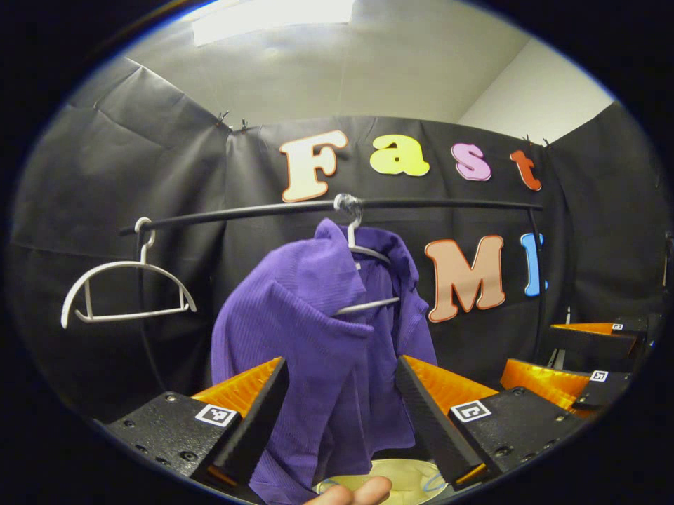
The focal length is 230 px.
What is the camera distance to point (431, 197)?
0.708 metres

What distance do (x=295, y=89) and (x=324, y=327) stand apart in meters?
2.098

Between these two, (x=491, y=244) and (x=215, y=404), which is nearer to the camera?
(x=215, y=404)

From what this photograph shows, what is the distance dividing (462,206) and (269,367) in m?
0.395

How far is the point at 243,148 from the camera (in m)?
0.800

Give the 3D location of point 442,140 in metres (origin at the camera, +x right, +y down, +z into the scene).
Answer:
(0.453, -0.552, 0.778)

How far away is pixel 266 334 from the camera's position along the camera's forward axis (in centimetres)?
18.0

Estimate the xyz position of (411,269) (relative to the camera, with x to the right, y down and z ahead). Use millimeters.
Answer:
(111, 29, 323)

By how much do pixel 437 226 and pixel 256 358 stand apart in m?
0.674

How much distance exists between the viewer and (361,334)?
195 mm

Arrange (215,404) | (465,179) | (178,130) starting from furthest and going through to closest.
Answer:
1. (465,179)
2. (178,130)
3. (215,404)

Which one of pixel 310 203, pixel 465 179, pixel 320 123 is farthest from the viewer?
pixel 320 123

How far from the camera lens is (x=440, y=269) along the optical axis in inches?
25.10

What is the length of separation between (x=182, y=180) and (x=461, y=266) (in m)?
0.925

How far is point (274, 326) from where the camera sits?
18.4cm

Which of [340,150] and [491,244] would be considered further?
[340,150]

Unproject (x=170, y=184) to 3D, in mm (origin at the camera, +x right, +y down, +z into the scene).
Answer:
(-475, -224, 483)

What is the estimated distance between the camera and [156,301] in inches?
16.17

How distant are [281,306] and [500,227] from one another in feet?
2.706

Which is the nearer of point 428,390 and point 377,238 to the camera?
point 428,390

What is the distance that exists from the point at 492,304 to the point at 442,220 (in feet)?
1.241

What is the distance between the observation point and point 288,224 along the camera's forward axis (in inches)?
27.74

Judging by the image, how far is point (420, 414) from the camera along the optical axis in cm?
7.6
